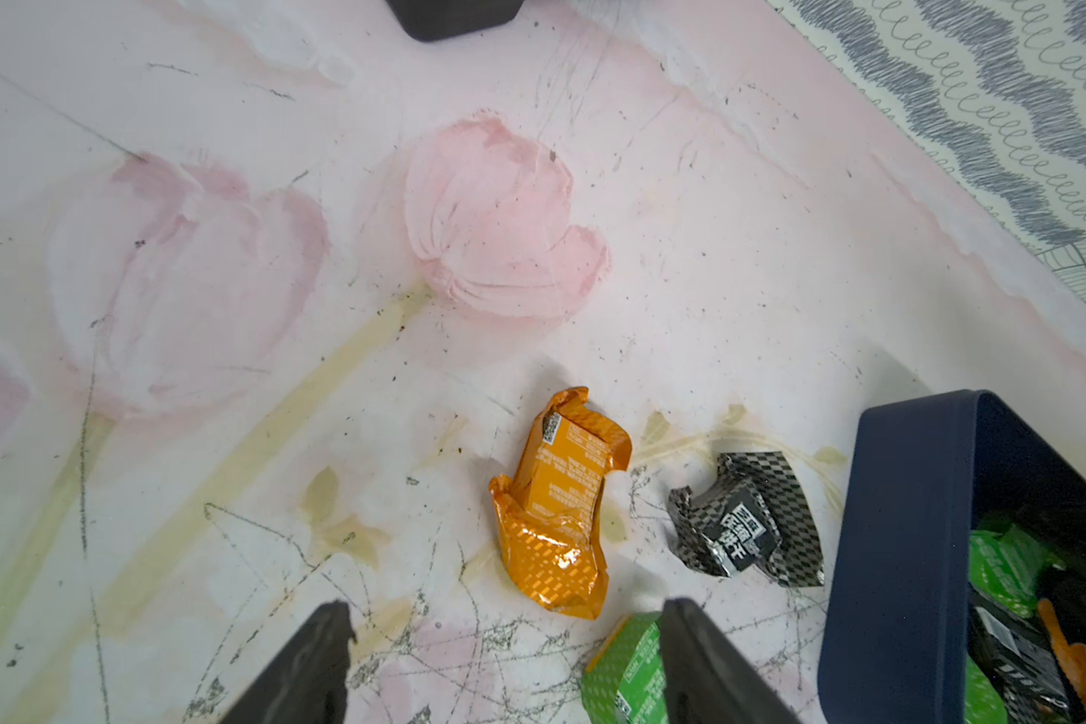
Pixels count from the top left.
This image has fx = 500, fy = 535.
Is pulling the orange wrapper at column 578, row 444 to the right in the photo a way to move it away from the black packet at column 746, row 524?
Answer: No
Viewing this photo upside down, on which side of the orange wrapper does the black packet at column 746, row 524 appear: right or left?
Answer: Left
